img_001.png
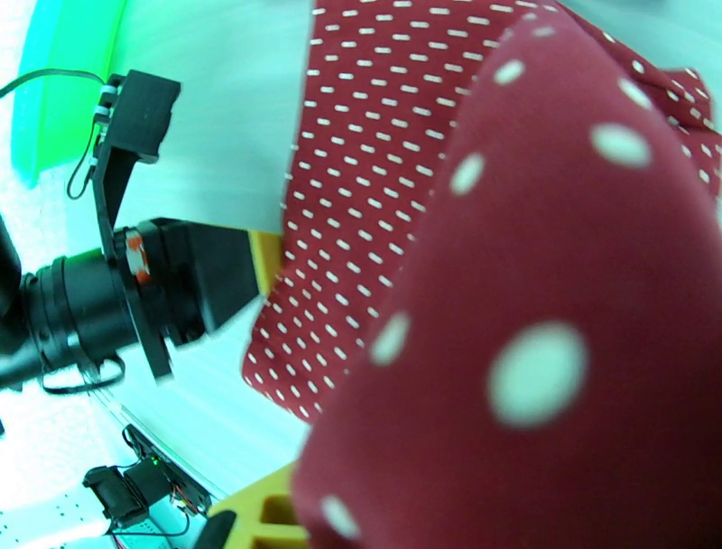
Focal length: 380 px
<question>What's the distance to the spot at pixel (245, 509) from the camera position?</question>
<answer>About 0.060 m from the camera.</answer>
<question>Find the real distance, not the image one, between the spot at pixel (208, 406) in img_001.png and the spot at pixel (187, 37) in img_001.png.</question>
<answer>Roughly 0.328 m in a straight line.</answer>
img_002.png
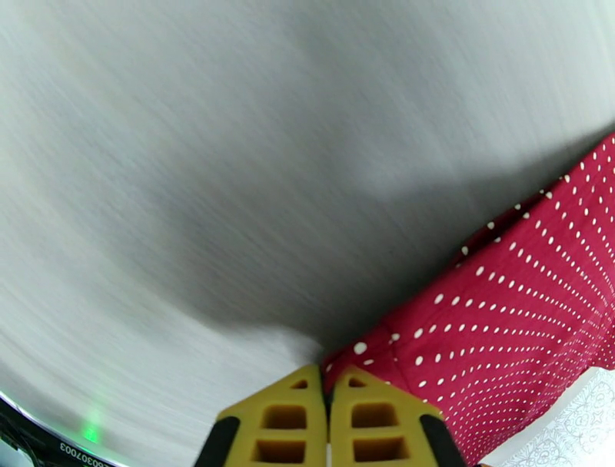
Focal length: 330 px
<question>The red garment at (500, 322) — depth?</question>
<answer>The camera is 0.125 m from the red garment at (500, 322).</answer>
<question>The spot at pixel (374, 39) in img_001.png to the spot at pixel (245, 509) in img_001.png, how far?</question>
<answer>roughly 0.191 m</answer>
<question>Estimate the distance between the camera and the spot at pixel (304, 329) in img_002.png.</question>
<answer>Somewhere near 0.103 m.</answer>
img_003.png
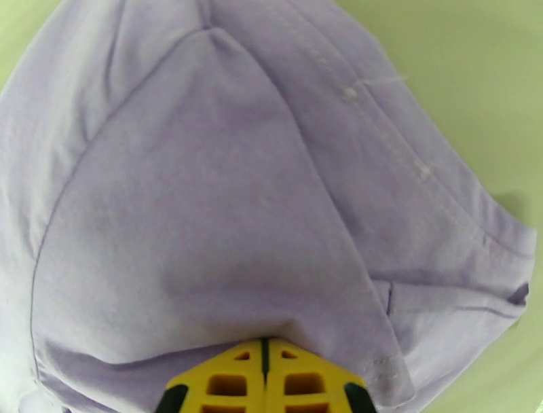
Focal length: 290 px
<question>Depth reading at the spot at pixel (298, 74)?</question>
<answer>I'd estimate 0.077 m.</answer>
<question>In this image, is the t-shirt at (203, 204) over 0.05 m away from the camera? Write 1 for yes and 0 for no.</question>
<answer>1</answer>
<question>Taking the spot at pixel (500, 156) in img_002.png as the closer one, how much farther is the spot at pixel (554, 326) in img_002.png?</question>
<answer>I'd say 0.050 m.</answer>
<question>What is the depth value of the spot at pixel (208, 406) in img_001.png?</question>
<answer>Estimated at 0.325 m.</answer>
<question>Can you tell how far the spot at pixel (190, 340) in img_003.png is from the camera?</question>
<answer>The camera is 0.089 m from the spot at pixel (190, 340) in img_003.png.</answer>
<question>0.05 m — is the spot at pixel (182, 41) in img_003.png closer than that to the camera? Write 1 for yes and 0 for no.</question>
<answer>0</answer>
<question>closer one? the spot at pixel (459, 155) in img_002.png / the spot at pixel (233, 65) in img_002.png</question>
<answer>The spot at pixel (233, 65) in img_002.png is in front.</answer>
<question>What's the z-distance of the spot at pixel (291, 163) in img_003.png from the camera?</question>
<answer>The camera is 0.081 m from the spot at pixel (291, 163) in img_003.png.</answer>
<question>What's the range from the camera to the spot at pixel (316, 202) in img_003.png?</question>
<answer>Around 0.083 m.</answer>
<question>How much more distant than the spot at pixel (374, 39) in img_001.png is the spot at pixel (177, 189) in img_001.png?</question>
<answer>The spot at pixel (177, 189) in img_001.png sits 0.113 m further back.</answer>
